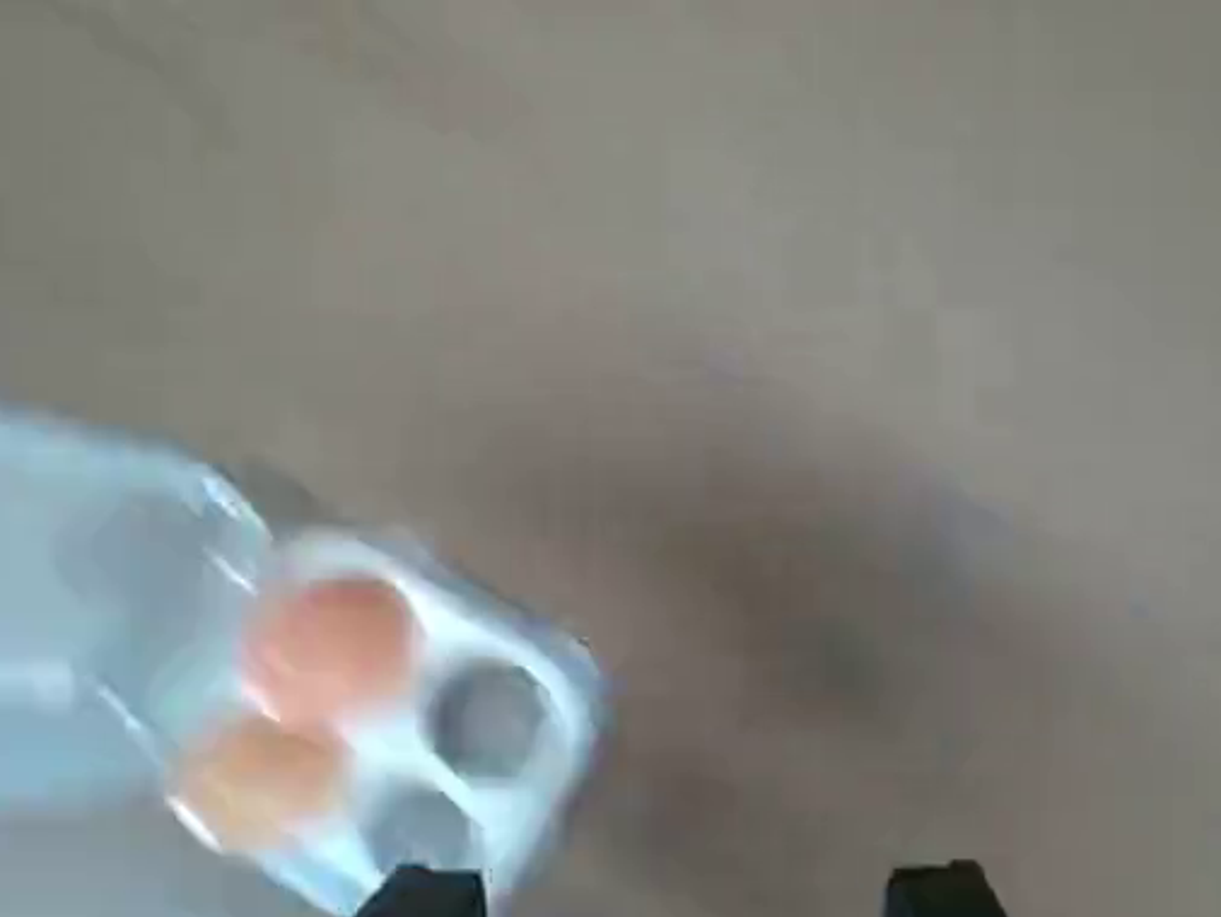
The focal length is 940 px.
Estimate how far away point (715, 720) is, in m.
0.29
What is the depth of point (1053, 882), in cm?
29.2
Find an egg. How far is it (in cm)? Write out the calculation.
Position in the image: (334, 640)
Edges: (313, 582), (345, 713)
Span in pixels = sqrt((345 - 313)^2 + (713 - 582)^2) = 135 px
Physical span ≈ 3.7 cm
Distance = focal length * physical span / span in pixels = 940 * 3.7 / 135 = 25.8 cm
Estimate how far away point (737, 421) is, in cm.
27.4
